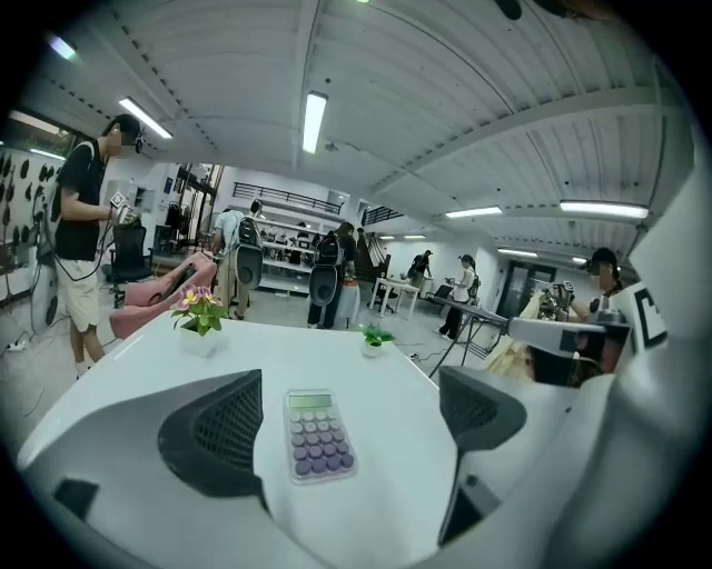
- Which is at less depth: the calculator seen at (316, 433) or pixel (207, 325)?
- The calculator seen at (316, 433).
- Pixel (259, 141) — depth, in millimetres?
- Approx. 2335 millimetres.
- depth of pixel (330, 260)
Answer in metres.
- Approx. 1.94 metres.
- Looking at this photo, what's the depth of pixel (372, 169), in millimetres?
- Approx. 2917 millimetres.
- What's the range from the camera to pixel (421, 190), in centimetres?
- Approx. 323 centimetres.
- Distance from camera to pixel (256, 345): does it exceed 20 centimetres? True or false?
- True.
